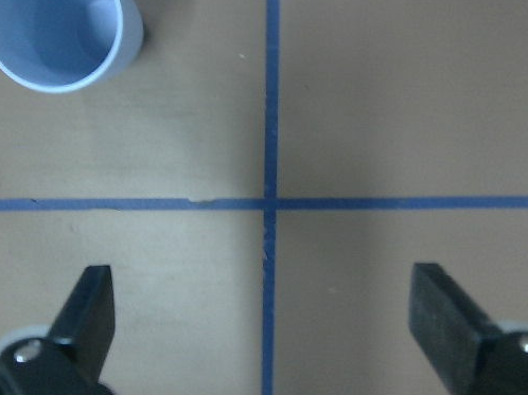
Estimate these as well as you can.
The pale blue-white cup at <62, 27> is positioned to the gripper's left.
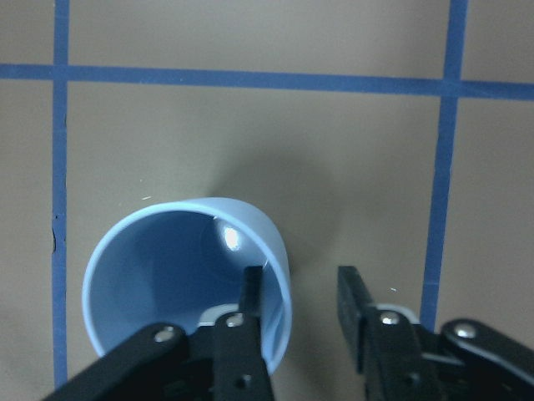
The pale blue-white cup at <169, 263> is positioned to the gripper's left.
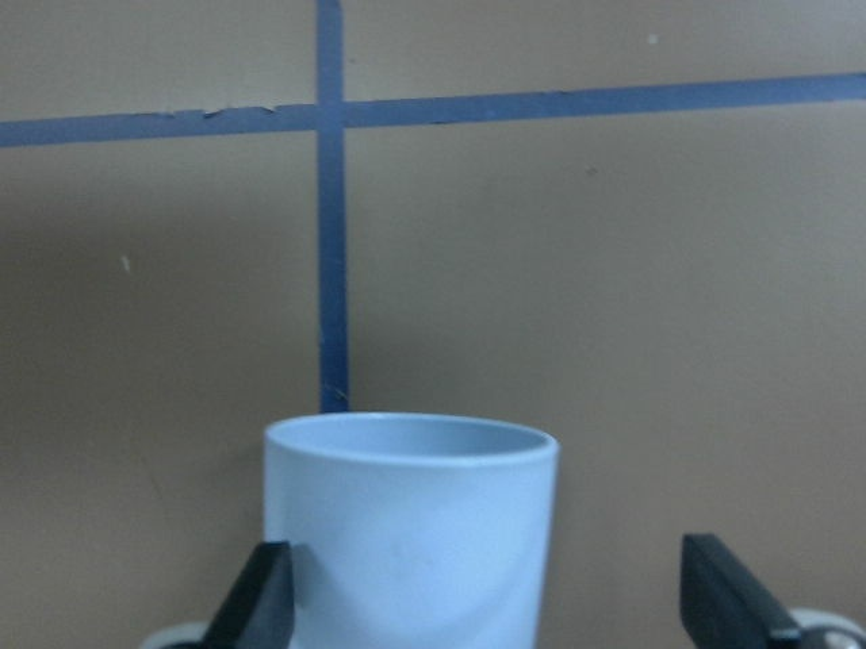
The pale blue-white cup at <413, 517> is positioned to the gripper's left.
